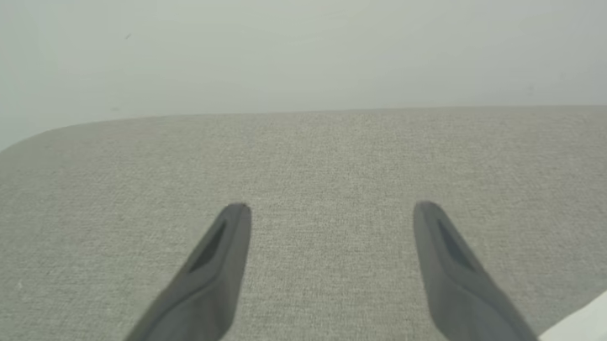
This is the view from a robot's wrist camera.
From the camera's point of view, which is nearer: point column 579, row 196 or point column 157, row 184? Point column 579, row 196, I think.
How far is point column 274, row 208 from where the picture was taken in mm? 282 mm.
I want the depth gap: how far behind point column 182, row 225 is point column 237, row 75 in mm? 353 mm, approximately.
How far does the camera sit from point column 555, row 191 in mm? About 262 mm.
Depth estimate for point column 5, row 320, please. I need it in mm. 233 mm or so.
